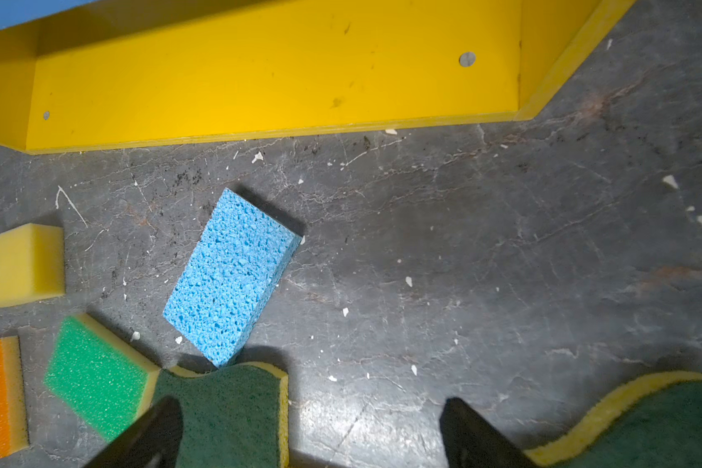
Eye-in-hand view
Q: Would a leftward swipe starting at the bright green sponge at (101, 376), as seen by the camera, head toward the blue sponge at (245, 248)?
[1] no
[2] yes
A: [1] no
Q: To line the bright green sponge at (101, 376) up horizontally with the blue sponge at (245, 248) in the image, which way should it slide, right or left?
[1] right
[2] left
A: [1] right
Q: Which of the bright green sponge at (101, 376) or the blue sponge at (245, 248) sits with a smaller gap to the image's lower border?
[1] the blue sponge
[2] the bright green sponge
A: [2] the bright green sponge
